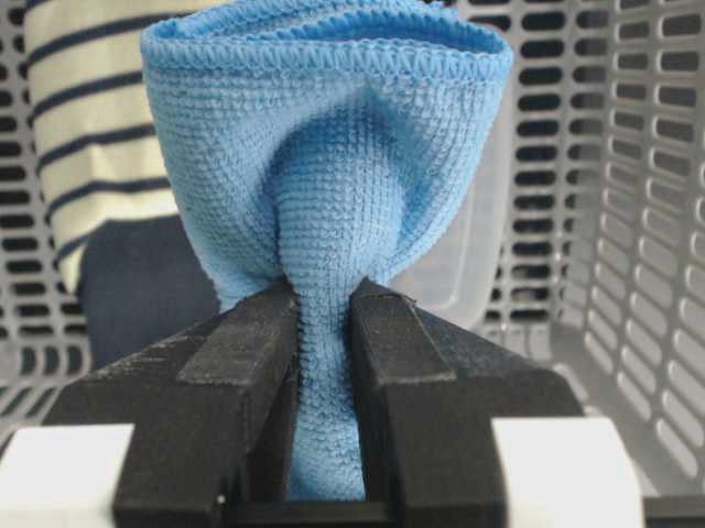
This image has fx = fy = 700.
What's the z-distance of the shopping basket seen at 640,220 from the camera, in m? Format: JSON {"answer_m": 0.357}
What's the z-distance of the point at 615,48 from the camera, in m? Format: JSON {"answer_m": 0.361}
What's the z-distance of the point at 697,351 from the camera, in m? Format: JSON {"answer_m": 0.324}
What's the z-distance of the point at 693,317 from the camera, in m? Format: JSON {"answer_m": 0.323}
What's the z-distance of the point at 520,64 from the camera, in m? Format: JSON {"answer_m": 0.387}
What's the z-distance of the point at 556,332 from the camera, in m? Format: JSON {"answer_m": 0.447}
